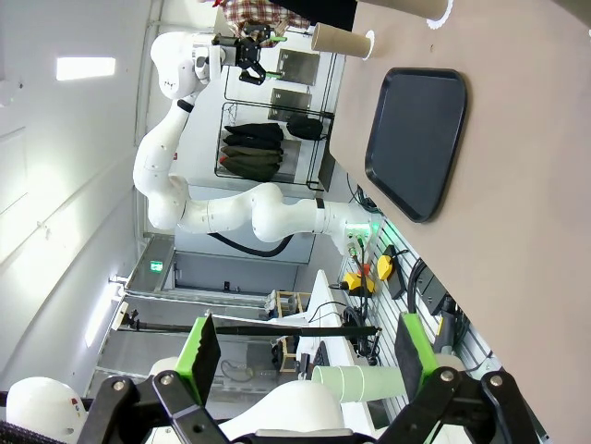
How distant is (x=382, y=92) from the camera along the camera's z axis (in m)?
0.715

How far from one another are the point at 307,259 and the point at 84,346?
310.6 cm

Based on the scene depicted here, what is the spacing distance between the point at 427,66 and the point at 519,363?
51.9 cm

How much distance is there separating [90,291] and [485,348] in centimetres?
337.4

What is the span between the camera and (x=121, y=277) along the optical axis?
3.544m

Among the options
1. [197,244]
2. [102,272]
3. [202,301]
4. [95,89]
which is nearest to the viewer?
[95,89]

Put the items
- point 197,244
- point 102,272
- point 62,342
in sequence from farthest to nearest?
point 197,244 > point 102,272 > point 62,342

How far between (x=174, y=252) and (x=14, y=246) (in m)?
3.082

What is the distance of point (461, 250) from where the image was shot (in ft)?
1.420

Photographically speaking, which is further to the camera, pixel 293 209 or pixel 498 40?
pixel 293 209

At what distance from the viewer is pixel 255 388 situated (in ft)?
11.008

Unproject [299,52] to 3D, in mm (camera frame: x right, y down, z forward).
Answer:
(30, -2264, 3860)

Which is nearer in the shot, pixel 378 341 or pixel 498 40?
pixel 498 40

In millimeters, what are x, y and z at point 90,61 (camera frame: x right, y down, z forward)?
(-1752, -1417, 2177)

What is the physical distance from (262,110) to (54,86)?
2.691m

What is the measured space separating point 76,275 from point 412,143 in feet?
9.856

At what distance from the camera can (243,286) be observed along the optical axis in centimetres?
518.1

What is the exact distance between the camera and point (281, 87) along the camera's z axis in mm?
4009

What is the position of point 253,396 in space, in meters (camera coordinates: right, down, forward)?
(-0.475, 1.805, 3.284)

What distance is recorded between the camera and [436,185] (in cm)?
50.6

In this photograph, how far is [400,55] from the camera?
647 mm

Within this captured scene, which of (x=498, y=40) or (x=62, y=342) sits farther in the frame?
(x=62, y=342)

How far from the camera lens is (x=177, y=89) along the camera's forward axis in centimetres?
72.1
